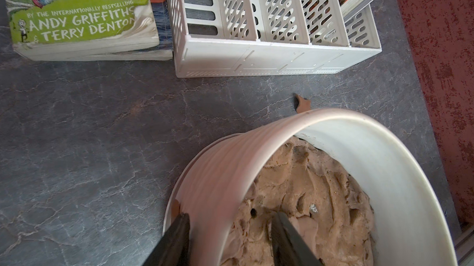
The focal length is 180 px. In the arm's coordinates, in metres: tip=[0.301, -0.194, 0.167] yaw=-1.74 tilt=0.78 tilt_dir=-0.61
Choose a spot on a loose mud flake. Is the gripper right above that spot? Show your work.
Loose mud flake: at (302, 103)
Spot straight below the gripper: (183, 186)
Gap right in the picture ≈ 0.203 m
Gap up in the picture ≈ 0.123 m
Picture right, in the arm's axes = (cos(yaw), sin(yaw)) = (cos(-1.74), sin(-1.74)) = (-0.168, -0.986)
Picture up, in the arm's axes = (-sin(yaw), cos(yaw)) = (0.986, -0.168)
Move = gap right × picture right + gap up × picture up = 0.203 × (-0.168, -0.986) + 0.123 × (0.986, -0.168) = (0.087, -0.221) m
Goal = tip + move = (0.301, -0.194) + (0.087, -0.221) = (0.388, -0.415) m
Length of the move = √(0.087² + (-0.221)²) = 0.238 m
Lined up (within 0.02 m)? 0.238 ≥ 0.02, so no
